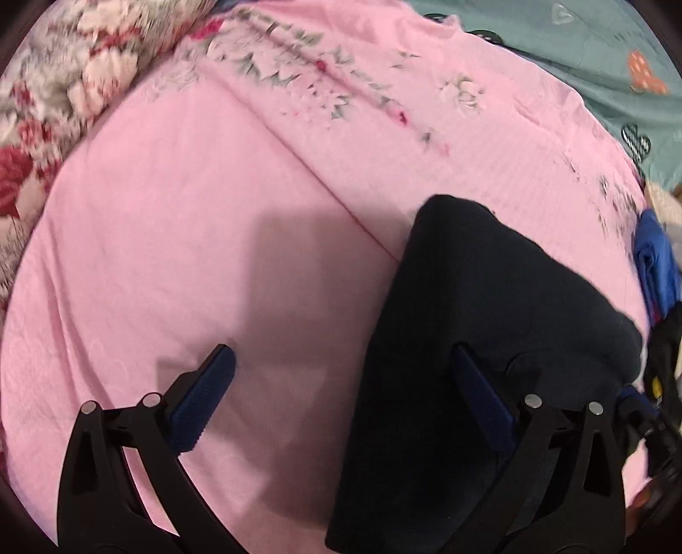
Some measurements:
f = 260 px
1. Does the pants at (x=489, y=298) or point (x=244, y=217) sit farther from the camera?
Point (x=244, y=217)
2. Given 10 inches, is point (x=429, y=338) nearer the camera than that?
Yes
3. Where along the depth axis is point (x=287, y=255), counting from the camera?
5.2 inches
